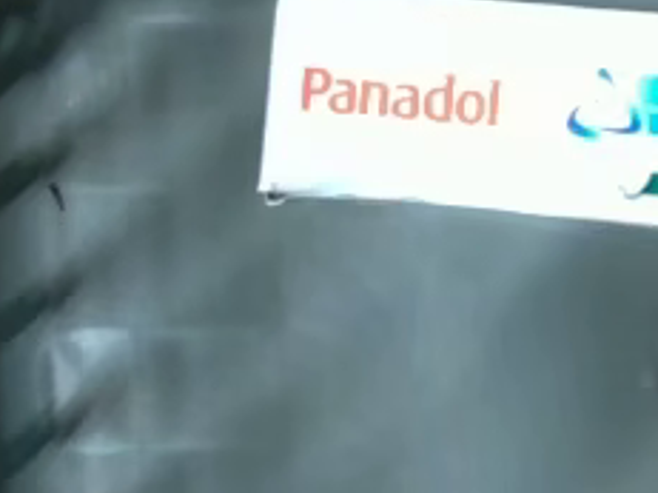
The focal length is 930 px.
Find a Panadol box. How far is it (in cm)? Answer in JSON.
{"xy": [519, 106], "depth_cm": 21.5}
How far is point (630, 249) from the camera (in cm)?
23.7
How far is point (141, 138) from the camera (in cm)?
24.5
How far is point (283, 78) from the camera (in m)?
0.219
